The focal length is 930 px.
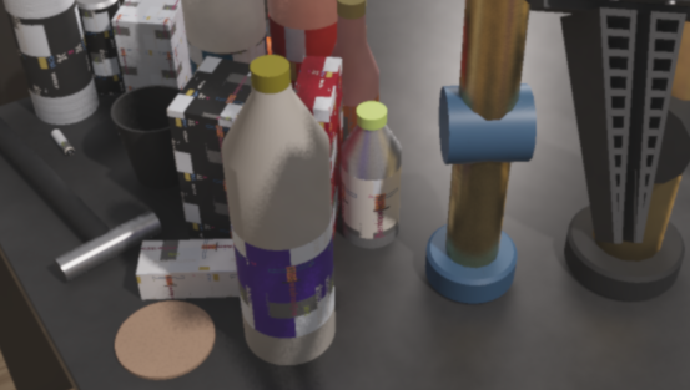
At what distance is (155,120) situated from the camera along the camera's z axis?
1.095 m

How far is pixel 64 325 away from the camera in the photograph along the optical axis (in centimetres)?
93.3

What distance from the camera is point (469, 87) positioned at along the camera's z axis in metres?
0.799

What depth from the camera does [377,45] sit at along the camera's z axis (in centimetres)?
130.2

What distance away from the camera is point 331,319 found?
89.0 centimetres

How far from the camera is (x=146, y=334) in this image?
917mm

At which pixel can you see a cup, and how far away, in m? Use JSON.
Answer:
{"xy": [147, 145], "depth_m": 1.024}

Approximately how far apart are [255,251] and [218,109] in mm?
178

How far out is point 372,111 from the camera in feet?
3.011

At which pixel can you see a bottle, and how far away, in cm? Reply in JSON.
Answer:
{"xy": [371, 180], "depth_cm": 93.9}

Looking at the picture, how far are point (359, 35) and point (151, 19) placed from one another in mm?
289

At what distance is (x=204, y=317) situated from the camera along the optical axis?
3.059 feet

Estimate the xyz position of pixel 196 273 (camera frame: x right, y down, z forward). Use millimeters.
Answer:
(-146, 77, 932)

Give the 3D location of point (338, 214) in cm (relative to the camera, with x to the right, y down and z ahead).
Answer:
(-0.7, 2.2, 104.5)

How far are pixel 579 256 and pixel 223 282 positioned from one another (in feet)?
1.190
